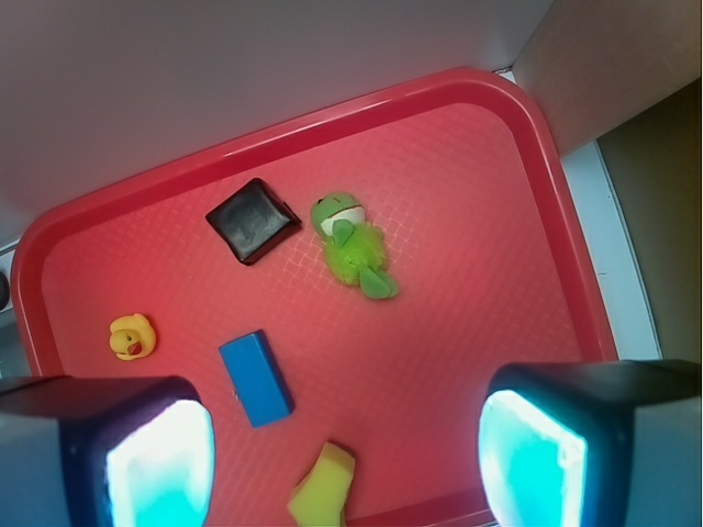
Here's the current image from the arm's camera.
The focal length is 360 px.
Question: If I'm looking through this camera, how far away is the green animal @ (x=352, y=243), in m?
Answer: 0.244 m.

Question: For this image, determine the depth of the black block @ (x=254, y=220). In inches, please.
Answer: 9.6 in.

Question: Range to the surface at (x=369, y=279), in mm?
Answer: 243 mm.

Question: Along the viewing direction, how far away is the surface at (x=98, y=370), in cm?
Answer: 27.4 cm.

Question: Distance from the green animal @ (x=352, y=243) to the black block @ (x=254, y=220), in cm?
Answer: 6.8 cm.

